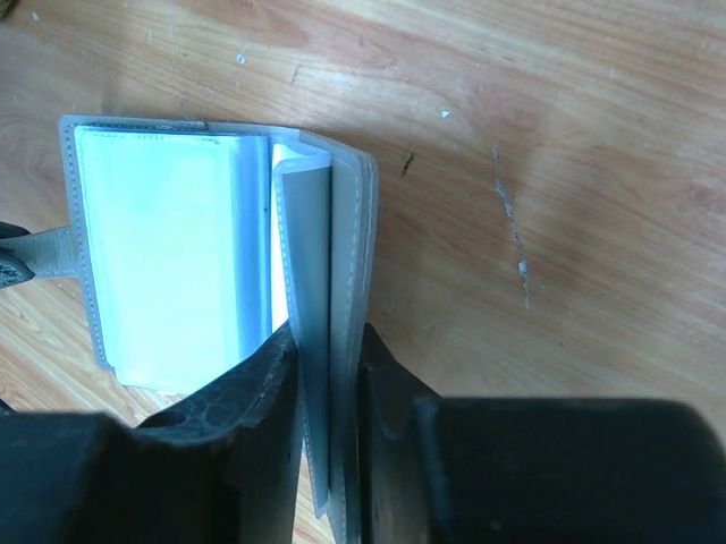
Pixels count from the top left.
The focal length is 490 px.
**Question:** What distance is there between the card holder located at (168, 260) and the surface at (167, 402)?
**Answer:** Around 92 mm, point to point.

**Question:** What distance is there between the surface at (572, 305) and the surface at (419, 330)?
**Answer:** Around 45 mm, point to point.

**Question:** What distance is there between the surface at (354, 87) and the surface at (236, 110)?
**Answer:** Around 44 mm, point to point.

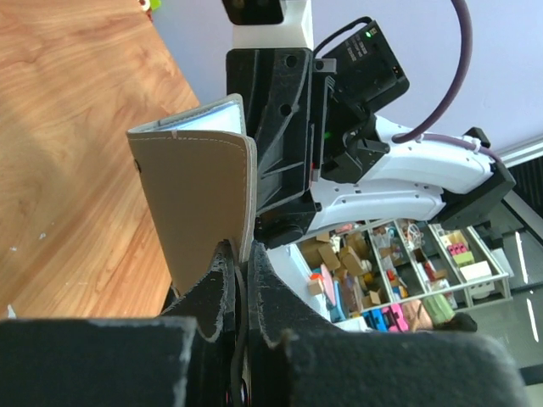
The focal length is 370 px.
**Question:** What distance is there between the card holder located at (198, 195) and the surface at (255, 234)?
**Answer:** Around 354 mm, point to point.

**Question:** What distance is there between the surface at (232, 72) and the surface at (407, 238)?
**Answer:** Around 4964 mm, point to point.

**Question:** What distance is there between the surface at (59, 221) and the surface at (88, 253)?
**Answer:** Around 36 mm, point to point.

